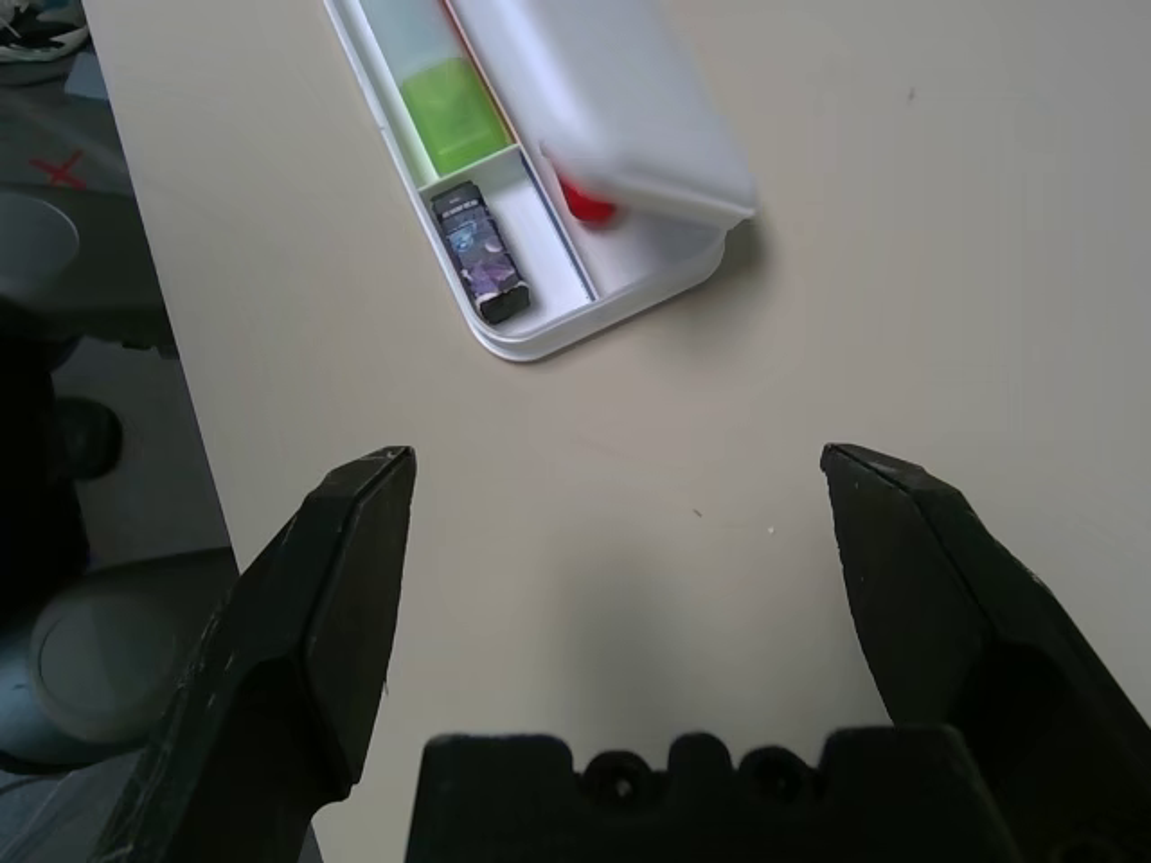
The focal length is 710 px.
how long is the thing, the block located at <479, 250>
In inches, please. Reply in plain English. The longest measurement of the block located at <479, 250> is around 1.8 in.
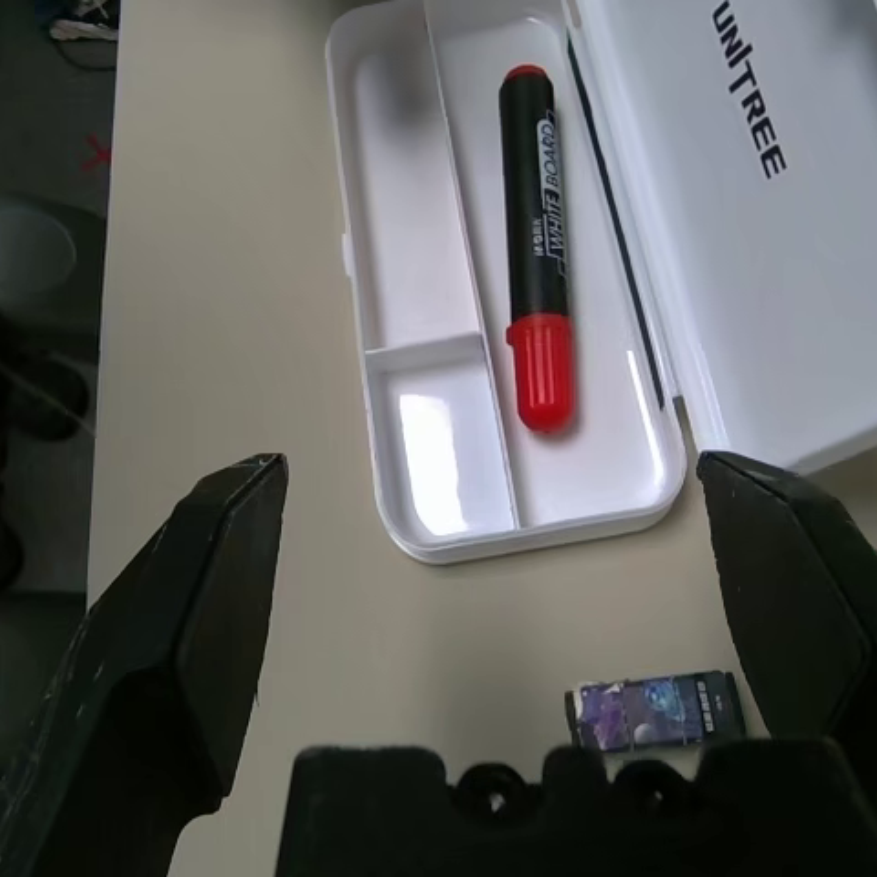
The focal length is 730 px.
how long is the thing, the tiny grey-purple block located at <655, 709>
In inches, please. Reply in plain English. The longest measurement of the tiny grey-purple block located at <655, 709> is around 1.6 in.
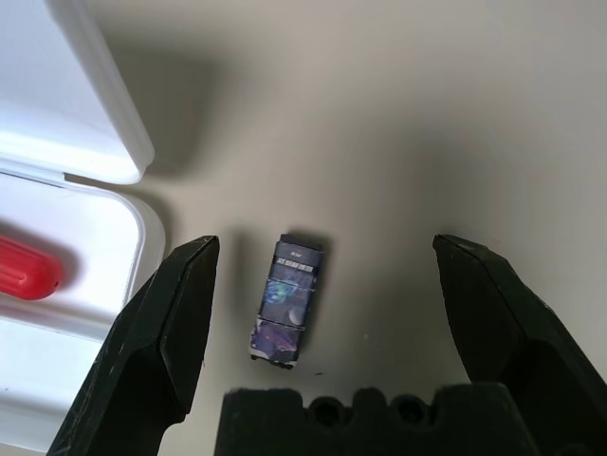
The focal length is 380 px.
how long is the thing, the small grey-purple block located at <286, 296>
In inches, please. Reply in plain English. The longest measurement of the small grey-purple block located at <286, 296> is around 1.6 in.
